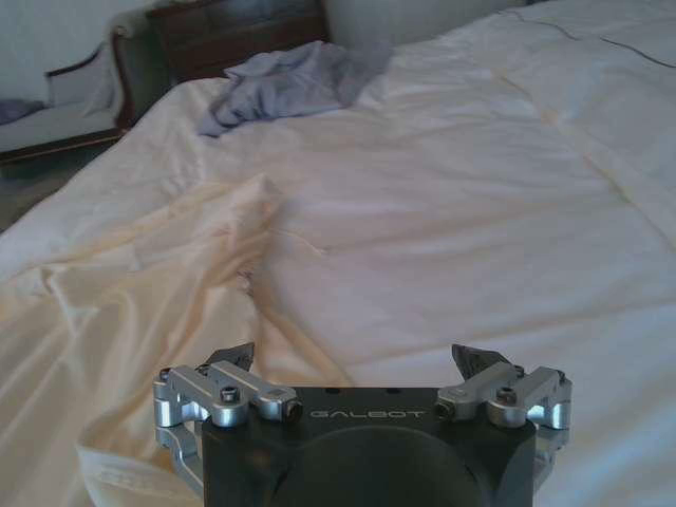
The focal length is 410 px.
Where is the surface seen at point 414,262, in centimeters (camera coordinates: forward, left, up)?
(48.0, -9.3, -0.6)

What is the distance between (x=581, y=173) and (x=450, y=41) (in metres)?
1.021

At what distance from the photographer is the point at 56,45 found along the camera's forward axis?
10.713 ft

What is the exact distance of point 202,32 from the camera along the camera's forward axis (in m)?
2.752

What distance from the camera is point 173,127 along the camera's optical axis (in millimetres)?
1174

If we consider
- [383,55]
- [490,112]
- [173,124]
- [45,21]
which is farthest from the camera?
[45,21]

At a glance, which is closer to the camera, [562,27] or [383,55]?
[562,27]

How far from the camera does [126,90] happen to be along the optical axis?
2.747 meters

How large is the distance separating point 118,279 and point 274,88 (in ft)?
2.147

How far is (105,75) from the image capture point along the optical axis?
2.746 m

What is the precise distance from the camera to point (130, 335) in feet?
1.530

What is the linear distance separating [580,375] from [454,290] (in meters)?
0.137

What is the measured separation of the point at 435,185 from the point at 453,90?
434 mm

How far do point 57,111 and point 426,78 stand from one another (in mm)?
3241

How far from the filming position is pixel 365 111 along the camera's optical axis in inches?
37.76

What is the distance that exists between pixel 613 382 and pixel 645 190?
0.253 m

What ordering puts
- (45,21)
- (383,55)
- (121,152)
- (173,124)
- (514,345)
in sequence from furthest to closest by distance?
(45,21) → (383,55) → (173,124) → (121,152) → (514,345)

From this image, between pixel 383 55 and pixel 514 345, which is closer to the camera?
pixel 514 345

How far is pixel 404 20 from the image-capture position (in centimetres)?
311.1

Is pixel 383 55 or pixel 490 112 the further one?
pixel 383 55

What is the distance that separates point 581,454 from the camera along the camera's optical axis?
286mm

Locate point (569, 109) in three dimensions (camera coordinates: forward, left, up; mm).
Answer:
(662, -379, 238)

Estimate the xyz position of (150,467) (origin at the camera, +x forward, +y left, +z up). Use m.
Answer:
(0.307, 0.137, -0.157)
